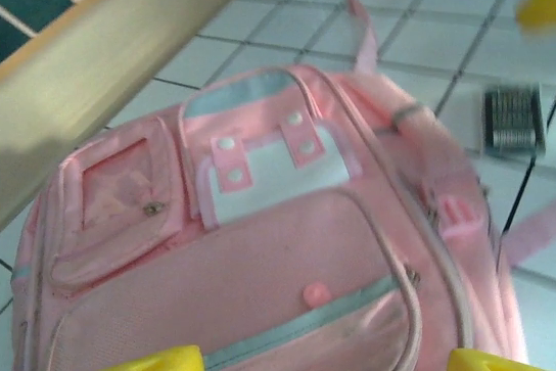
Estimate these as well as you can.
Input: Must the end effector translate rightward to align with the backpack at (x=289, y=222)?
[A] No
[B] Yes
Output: A
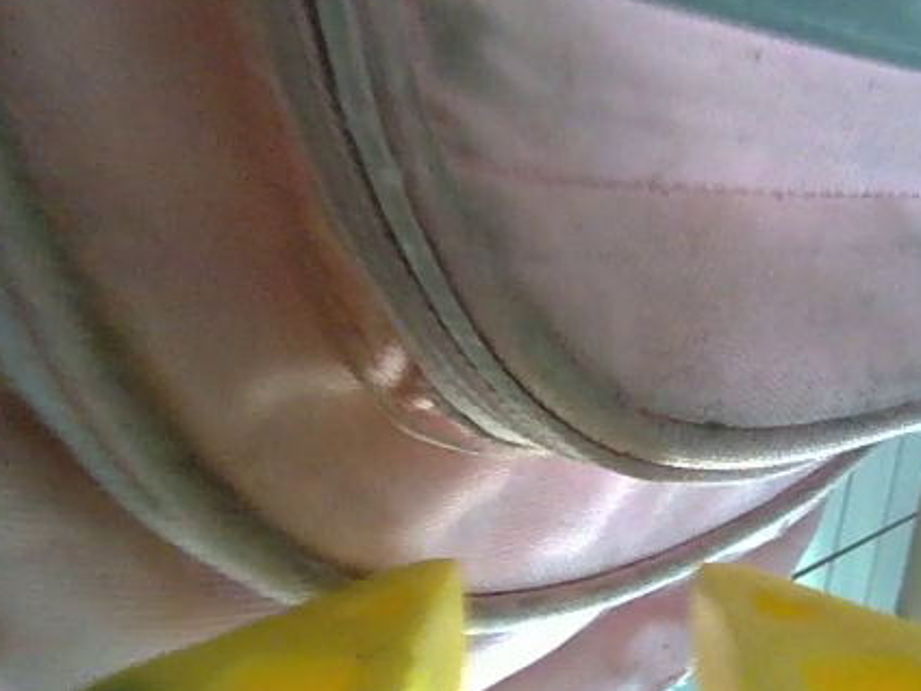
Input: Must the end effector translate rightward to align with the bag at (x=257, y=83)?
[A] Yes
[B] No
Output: B
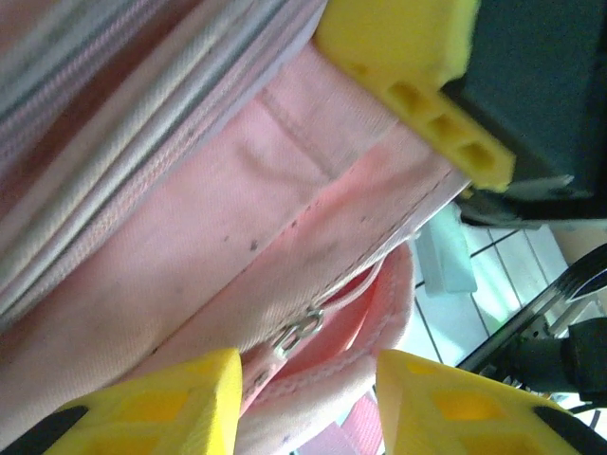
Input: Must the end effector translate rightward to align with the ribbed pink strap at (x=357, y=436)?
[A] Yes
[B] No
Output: A
